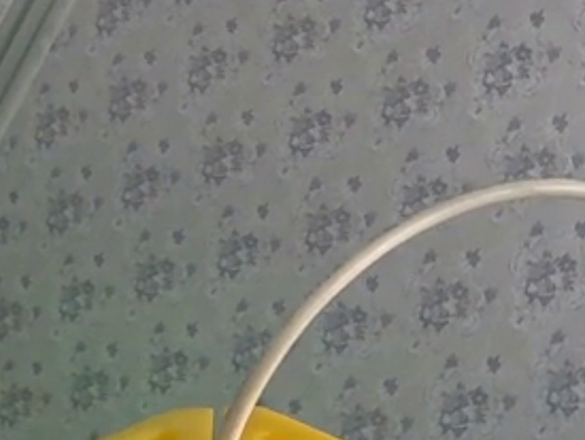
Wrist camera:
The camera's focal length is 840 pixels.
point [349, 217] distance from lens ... 741 millimeters
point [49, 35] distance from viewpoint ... 808 millimeters
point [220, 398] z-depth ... 776 millimeters
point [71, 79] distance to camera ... 810 millimeters
